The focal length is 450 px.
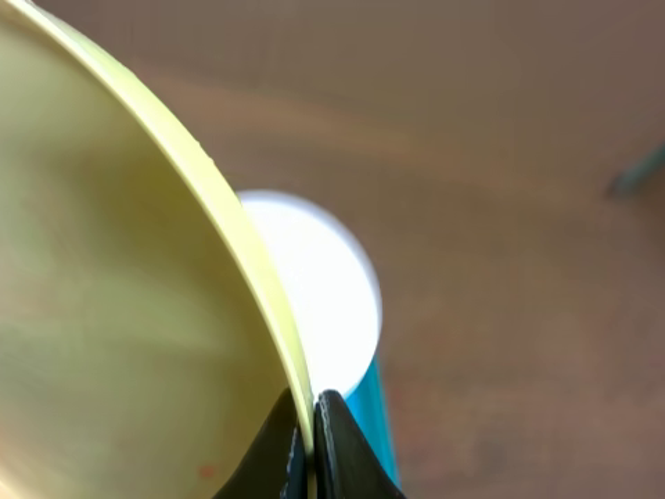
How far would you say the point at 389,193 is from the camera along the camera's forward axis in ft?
1.80

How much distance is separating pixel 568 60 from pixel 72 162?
679mm

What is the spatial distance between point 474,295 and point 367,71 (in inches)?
12.17

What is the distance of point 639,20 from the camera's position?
589 millimetres

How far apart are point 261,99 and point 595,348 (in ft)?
1.67

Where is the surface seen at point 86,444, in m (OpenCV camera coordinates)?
(-0.081, 0.064, 0.144)

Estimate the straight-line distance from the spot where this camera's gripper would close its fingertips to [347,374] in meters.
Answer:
0.28

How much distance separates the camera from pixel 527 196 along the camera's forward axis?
27.29 inches

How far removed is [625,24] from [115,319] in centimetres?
70.7

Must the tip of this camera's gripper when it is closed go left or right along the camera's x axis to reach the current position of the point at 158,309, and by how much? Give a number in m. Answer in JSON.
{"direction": "left", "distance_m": 0.043}

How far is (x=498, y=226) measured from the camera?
612mm

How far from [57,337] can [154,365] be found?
1.36 inches

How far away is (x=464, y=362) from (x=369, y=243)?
154mm

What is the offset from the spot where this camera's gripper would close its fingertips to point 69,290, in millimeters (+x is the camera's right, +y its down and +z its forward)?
(-73, -22, 34)

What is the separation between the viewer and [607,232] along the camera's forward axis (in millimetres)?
738

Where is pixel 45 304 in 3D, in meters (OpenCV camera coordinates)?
(-0.088, 0.017, 0.132)

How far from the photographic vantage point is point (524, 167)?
0.74 m

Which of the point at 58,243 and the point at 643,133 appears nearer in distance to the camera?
the point at 58,243

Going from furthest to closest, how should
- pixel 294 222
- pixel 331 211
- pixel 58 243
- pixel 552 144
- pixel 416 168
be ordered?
pixel 552 144 → pixel 416 168 → pixel 331 211 → pixel 294 222 → pixel 58 243

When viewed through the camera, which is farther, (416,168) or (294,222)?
(416,168)

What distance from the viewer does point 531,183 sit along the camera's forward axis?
0.72 metres

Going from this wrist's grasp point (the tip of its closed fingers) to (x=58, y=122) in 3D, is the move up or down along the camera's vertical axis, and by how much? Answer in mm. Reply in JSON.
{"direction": "up", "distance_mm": 67}

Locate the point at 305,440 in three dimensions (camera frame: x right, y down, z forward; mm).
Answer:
(-4, 31, 74)

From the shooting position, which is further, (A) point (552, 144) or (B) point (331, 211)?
(A) point (552, 144)

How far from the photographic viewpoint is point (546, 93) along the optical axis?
66.3 centimetres

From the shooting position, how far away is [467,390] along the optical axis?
43.3cm

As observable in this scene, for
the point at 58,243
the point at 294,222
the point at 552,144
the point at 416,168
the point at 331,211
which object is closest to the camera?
the point at 58,243
